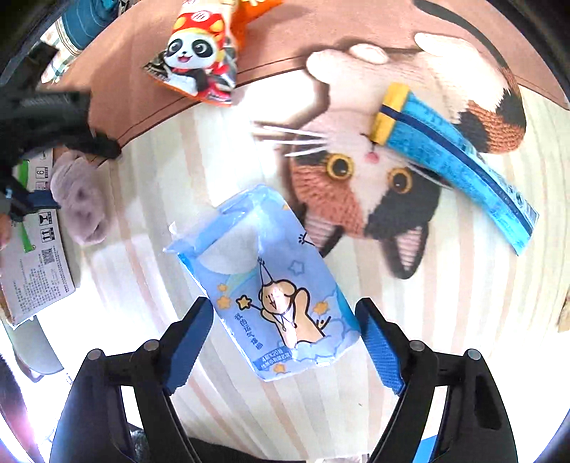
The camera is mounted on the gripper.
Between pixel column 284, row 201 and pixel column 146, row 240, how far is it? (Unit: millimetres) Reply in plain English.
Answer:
About 118 mm apart.
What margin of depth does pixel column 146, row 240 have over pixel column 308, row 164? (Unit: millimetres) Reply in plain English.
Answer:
Pixel column 146, row 240 is 27 mm farther back.
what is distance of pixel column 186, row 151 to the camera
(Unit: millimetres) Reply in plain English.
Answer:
Estimated at 135 mm.
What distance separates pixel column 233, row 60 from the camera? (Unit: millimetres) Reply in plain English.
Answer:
Roughly 104 mm.
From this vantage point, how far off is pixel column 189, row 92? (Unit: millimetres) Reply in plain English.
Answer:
Pixel column 189, row 92 sits about 107 mm away.
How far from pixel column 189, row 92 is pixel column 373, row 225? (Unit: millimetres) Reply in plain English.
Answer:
About 147 mm apart.
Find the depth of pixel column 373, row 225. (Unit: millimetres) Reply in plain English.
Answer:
Looks like 131 mm.
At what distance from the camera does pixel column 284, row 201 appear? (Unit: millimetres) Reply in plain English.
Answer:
It's roughly 127 mm from the lens.
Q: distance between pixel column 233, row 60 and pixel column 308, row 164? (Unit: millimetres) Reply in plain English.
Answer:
They're about 88 mm apart.
